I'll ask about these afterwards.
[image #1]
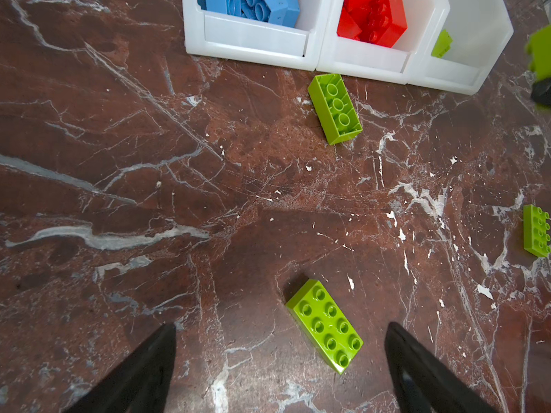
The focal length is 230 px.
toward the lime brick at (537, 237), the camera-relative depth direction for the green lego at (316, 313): farther
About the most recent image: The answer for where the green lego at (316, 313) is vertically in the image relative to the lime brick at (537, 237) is down.
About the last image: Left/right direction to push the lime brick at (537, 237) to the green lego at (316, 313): left.
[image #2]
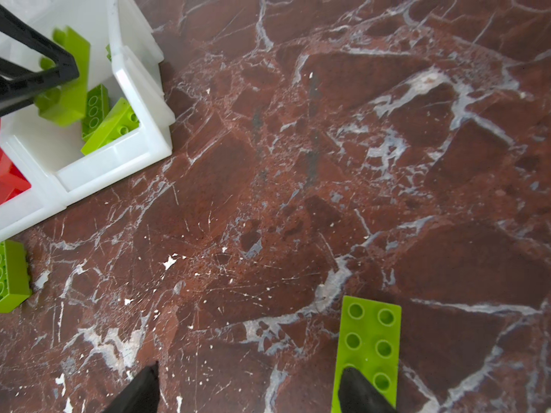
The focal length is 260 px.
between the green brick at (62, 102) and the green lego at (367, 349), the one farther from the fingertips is the green brick.
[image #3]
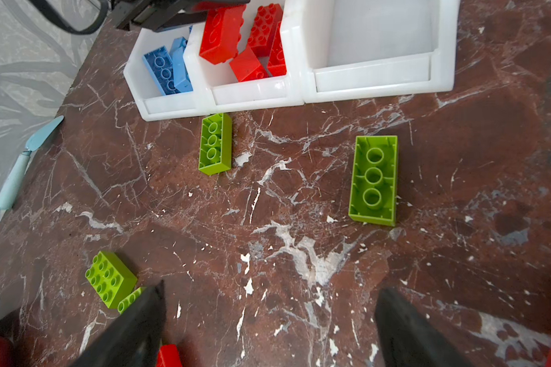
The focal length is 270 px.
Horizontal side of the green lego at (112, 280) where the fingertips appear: right
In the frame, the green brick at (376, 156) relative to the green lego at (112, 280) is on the right.
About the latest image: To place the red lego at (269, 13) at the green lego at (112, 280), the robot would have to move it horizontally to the left in the image.
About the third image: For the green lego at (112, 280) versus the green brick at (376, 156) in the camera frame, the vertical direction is down.
